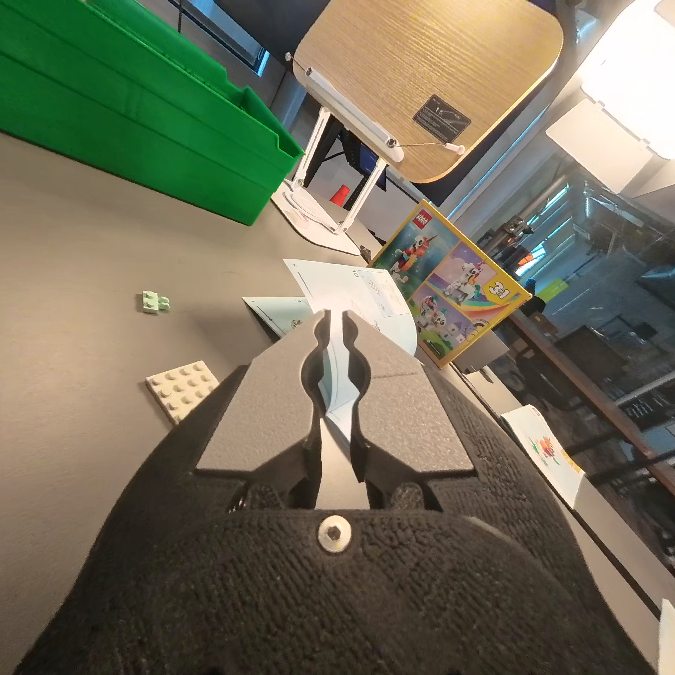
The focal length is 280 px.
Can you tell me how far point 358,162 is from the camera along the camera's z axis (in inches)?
56.16

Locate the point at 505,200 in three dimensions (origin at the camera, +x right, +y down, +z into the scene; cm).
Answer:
(266.3, -217.7, 450.1)

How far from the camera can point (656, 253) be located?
4373 millimetres

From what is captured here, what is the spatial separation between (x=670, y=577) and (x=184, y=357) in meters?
0.675

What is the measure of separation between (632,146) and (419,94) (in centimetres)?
42.1

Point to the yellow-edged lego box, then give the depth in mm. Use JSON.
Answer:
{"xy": [449, 292], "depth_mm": 380}

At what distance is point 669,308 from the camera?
4.362m

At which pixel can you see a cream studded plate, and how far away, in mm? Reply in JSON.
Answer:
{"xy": [182, 387], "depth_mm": 153}

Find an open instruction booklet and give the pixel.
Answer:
[358, 303]

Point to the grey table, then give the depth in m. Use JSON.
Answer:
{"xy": [72, 255], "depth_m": 0.170}

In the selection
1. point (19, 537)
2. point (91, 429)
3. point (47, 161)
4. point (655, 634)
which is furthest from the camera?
point (655, 634)

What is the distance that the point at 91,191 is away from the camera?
218 millimetres

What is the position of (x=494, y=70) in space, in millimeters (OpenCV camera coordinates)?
(200, -340, 361)

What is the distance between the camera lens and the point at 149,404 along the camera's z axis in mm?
141

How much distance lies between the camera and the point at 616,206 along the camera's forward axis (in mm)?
4492

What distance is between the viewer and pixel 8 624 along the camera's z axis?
0.080 metres

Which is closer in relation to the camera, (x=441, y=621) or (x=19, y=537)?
(x=441, y=621)

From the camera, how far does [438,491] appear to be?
60 millimetres

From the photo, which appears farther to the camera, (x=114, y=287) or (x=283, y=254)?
(x=283, y=254)

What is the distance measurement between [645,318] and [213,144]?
6.597 meters

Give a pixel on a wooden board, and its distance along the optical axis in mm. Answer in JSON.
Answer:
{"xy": [419, 72], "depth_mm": 392}

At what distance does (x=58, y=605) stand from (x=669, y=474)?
2517mm
